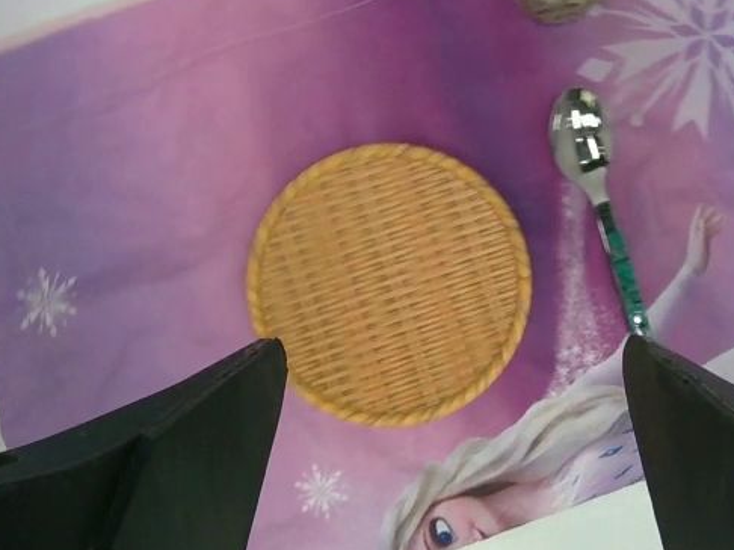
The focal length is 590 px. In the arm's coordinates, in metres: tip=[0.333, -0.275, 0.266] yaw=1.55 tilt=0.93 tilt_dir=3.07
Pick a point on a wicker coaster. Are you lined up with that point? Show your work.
Wicker coaster: at (388, 275)
Going straight down, the gripper lands at: (432, 328)
Gap right in the picture ≈ -0.029 m
Gap up in the picture ≈ 0.034 m
Picture right, in the arm's axes = (cos(yaw), sin(yaw)) = (cos(1.55), sin(1.55)) = (0.021, 1.000)
Picture up, in the arm's axes = (-sin(yaw), cos(yaw)) = (-1.000, 0.021)
Move = gap right × picture right + gap up × picture up = -0.029 × (0.021, 1.000) + 0.034 × (-1.000, 0.021) = (-0.035, -0.028) m
Target = tip + move = (0.333, -0.275) + (-0.035, -0.028) = (0.298, -0.303) m
Distance to move = √((-0.035)² + (-0.028)²) = 0.045 m
Lined up (within 0.02 m)? 0.045 ≥ 0.02, so no
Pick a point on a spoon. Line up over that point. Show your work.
Spoon: at (580, 132)
Going straight down, the gripper lands at: (432, 328)
Gap right in the picture ≈ 0.095 m
Gap up in the picture ≈ 0.125 m
Picture right, in the arm's axes = (cos(yaw), sin(yaw)) = (cos(1.55), sin(1.55)) = (0.021, 1.000)
Picture up, in the arm's axes = (-sin(yaw), cos(yaw)) = (-1.000, 0.021)
Move = gap right × picture right + gap up × picture up = 0.095 × (0.021, 1.000) + 0.125 × (-1.000, 0.021) = (-0.123, 0.098) m
Target = tip + move = (0.333, -0.275) + (-0.123, 0.098) = (0.210, -0.177) m
Distance to move = √((-0.123)² + 0.098²) = 0.157 m
Lined up before the move (within 0.02 m)? 0.157 ≥ 0.02, so no
